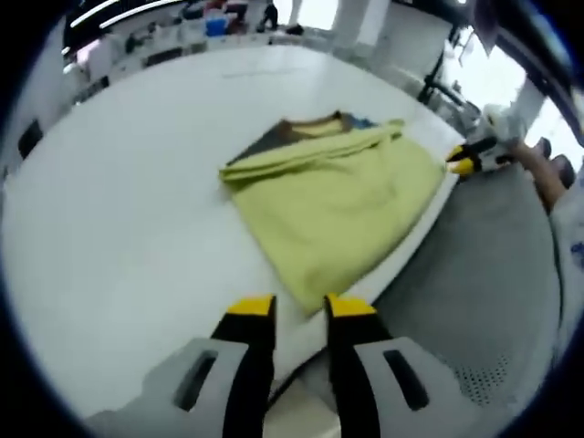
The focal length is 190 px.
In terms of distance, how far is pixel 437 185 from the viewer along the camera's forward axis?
0.912ft

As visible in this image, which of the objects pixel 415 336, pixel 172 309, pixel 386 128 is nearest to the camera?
pixel 172 309

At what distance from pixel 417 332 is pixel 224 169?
263 millimetres

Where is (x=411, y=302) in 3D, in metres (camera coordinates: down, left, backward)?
(0.094, -0.122, -0.169)

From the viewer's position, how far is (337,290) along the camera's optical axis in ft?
0.512

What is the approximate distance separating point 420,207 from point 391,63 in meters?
4.840

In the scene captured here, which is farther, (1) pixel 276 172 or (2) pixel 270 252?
(1) pixel 276 172

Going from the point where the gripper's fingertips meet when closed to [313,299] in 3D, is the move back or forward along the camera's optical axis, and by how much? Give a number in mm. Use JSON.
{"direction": "forward", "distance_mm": 25}

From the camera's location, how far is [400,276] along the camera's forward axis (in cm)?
18.3

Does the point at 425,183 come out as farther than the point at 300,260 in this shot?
Yes

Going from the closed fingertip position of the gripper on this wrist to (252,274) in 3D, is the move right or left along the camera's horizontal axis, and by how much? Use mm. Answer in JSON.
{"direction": "left", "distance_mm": 37}

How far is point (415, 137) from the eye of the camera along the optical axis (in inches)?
14.93

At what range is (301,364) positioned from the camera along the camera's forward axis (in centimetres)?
12.1

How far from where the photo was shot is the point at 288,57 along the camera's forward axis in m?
0.653

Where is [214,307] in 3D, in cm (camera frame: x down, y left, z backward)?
(7.6, 6.9, -13.5)

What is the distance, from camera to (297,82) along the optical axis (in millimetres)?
433

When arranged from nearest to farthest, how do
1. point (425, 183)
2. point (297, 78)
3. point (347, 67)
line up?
point (425, 183), point (297, 78), point (347, 67)

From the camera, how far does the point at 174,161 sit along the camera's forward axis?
8.35 inches

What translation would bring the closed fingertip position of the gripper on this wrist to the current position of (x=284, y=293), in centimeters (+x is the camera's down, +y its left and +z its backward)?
(1.5, 1.0, -2.8)

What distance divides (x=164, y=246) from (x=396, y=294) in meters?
0.237

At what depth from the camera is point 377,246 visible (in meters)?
0.183

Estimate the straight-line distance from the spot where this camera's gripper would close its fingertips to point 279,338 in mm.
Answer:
49

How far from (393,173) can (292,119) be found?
188 mm

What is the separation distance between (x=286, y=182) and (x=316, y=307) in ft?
0.428

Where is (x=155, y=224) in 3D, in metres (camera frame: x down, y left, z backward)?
(0.009, 0.149, -0.162)

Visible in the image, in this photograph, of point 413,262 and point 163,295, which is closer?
point 163,295

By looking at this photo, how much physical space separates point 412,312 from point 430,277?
55 mm
